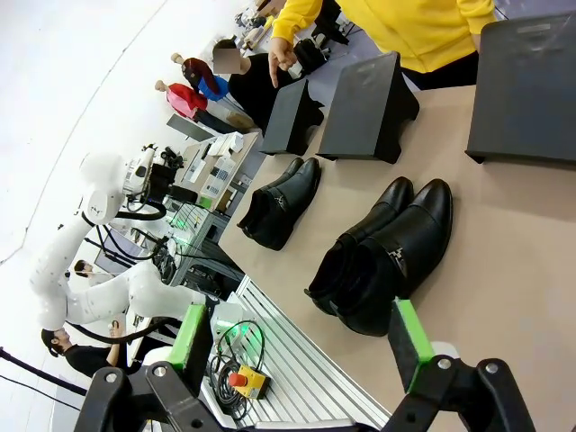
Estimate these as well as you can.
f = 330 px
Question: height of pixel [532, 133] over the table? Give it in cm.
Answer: about 6.9 centimetres

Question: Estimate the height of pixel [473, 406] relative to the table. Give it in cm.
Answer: about 28.8 centimetres

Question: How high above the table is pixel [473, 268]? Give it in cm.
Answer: about 0.0 centimetres

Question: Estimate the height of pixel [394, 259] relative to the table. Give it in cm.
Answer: about 7.5 centimetres

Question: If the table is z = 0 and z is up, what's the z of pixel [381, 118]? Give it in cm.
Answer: about 7.8 centimetres

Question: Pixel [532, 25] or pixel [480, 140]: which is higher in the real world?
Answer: pixel [532, 25]

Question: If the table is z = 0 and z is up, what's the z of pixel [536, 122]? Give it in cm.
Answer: about 7.3 centimetres

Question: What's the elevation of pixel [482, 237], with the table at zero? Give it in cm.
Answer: about 0.0 centimetres

